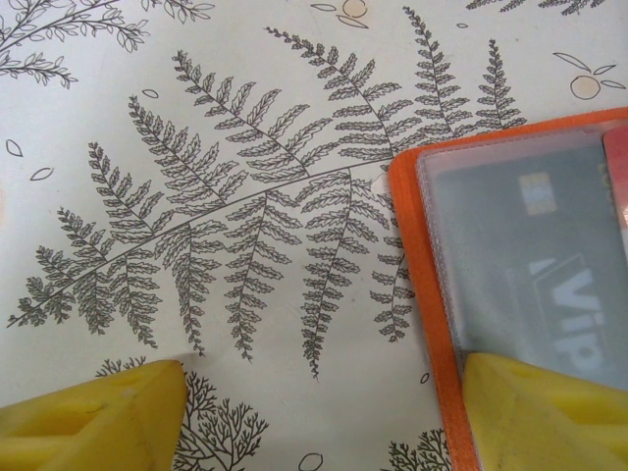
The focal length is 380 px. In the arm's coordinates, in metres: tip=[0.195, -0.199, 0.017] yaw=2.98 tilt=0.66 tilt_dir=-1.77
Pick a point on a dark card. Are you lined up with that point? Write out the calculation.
Dark card: at (529, 255)
Where the gripper would land if lowered straight down: (324, 372)
Error right in the picture: about 0.054 m
Error up in the picture: about 0.029 m
Picture right, in the arm's axes = (cos(yaw), sin(yaw)) = (cos(2.98), sin(2.98)) = (-0.987, 0.161)
Picture up, in the arm's axes = (-sin(yaw), cos(yaw)) = (-0.161, -0.987)
Move = error right * picture right + error up * picture up = 0.054 * (-0.987, 0.161) + 0.029 * (-0.161, -0.987) = (-0.058, -0.020) m
Target = tip + move = (0.195, -0.199) + (-0.058, -0.020) = (0.137, -0.219) m
Distance to move = sqrt((-0.058)^2 + (-0.020)^2) = 0.061 m
Lined up (within 0.02 m)? 0.061 >= 0.02, so no
